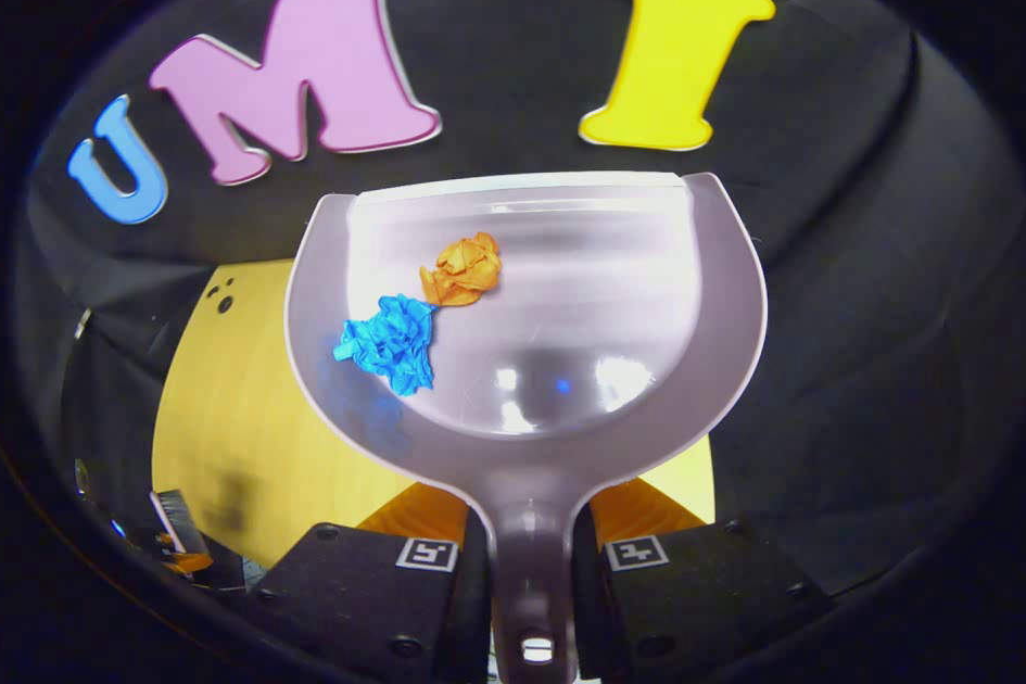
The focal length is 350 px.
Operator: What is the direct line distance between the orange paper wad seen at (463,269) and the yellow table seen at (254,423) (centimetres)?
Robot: 59.7 centimetres
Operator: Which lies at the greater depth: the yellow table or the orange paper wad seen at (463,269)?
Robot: the yellow table
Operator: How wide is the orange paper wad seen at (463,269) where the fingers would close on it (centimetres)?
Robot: 3.8 centimetres
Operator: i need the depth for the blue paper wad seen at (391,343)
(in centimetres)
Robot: 14.3 centimetres
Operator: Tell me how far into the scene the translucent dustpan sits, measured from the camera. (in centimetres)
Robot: 14.2 centimetres
